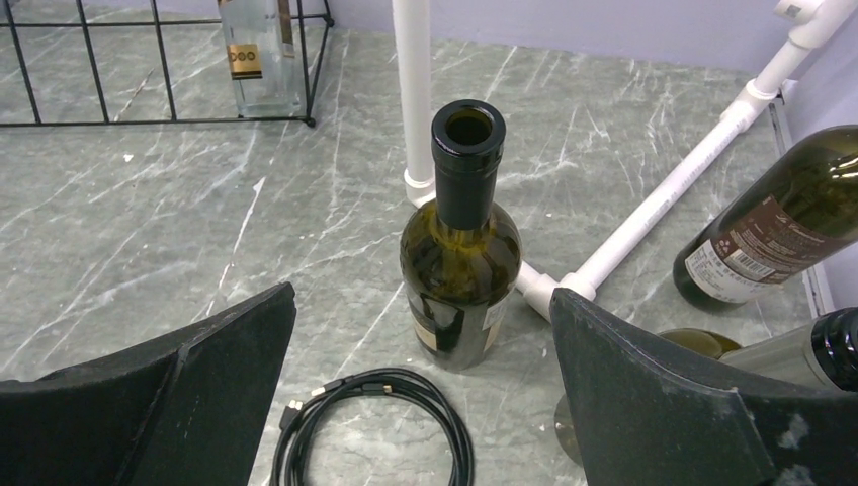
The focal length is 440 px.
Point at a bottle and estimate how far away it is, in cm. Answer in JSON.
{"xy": [459, 245], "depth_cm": 22.8}
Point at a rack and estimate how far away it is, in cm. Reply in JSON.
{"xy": [156, 22], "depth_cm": 59.5}
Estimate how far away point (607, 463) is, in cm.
9.9
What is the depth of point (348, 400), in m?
0.401
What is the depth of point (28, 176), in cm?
52.5
